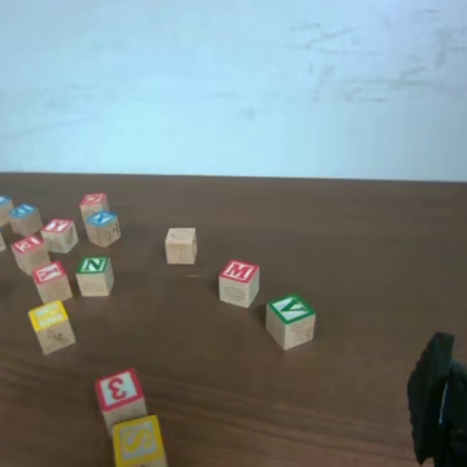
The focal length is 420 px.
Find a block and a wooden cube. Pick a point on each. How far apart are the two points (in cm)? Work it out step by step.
Block: pixel (240, 273), depth ≈ 40.5 cm
Wooden cube: pixel (49, 318), depth ≈ 37.8 cm
Offset in the image plane ≈ 18.0 cm
Depth offset = 40.5 - 37.8 = 2.7 cm
Total distance = √(offset in the image plane² + depth offset²) = √(18.0² + 2.7²) = 18.2 cm
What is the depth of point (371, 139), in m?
0.576
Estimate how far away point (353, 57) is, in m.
0.528
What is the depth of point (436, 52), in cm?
50.2
